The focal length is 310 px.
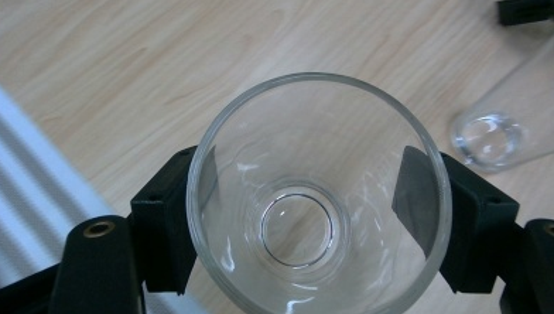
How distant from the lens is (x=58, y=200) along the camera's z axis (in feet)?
0.758

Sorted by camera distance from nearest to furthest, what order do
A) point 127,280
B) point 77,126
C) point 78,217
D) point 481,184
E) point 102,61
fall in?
point 127,280, point 481,184, point 78,217, point 77,126, point 102,61

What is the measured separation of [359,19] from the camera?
29.3 cm

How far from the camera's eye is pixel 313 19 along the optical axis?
0.292m

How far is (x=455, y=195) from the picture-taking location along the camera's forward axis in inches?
3.07

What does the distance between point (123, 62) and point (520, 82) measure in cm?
30.2

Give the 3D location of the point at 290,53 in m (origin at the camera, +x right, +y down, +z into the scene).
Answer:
(0.012, -0.094, 0.278)

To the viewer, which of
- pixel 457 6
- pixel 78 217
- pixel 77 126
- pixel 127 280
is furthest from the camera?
pixel 457 6

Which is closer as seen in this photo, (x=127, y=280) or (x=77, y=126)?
(x=127, y=280)

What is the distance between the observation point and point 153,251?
0.075m

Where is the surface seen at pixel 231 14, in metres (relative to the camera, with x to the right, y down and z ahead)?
(-0.044, -0.136, 0.292)

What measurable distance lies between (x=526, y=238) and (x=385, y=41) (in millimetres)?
257

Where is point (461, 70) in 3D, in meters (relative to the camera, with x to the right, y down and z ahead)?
(0.168, -0.079, 0.276)

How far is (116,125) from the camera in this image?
0.253 meters

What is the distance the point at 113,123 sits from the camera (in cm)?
25.4

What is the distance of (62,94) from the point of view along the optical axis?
0.263 meters

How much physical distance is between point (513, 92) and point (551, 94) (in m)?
0.025

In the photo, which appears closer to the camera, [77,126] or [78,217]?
[78,217]

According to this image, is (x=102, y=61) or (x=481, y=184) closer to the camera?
(x=481, y=184)

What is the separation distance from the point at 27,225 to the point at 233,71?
19.7cm

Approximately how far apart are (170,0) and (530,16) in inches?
13.12

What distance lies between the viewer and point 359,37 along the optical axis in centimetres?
28.6

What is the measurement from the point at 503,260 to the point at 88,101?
0.294 m
